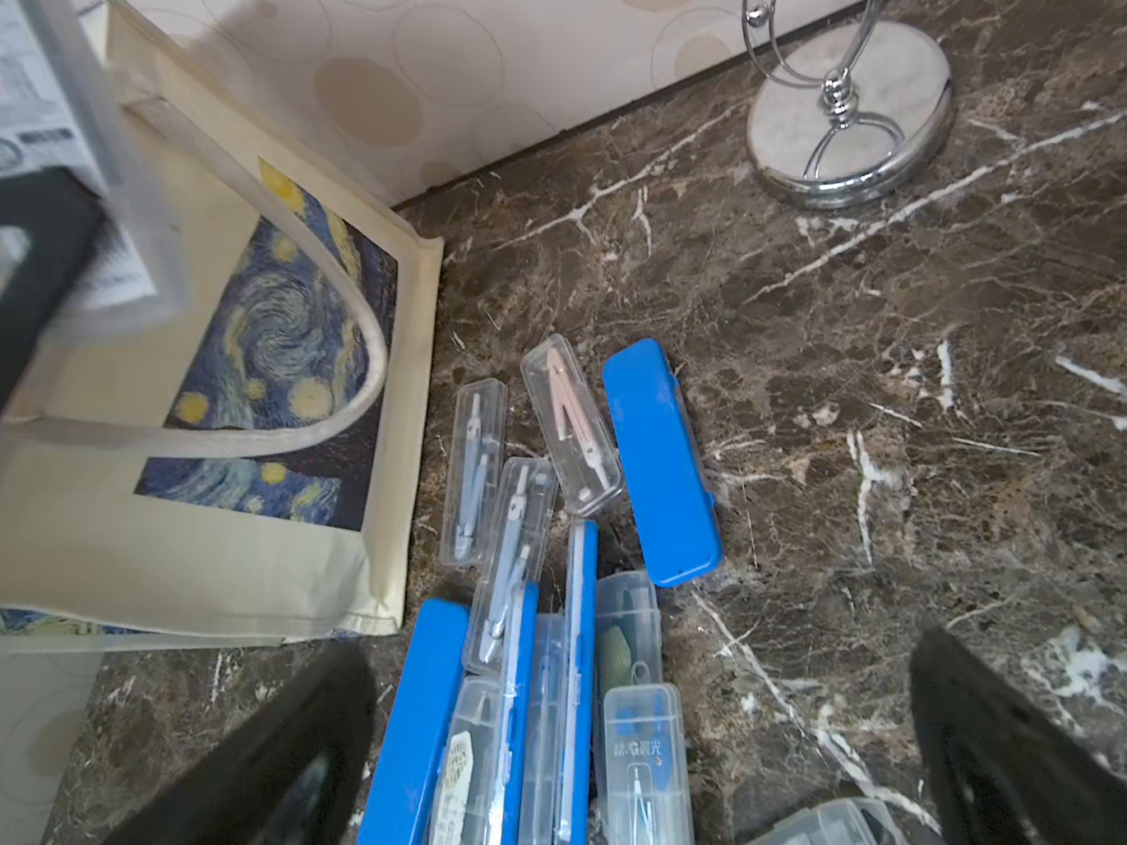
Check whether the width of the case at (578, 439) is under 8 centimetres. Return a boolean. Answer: true
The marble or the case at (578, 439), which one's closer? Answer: marble
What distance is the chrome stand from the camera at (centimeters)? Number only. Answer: 38.7
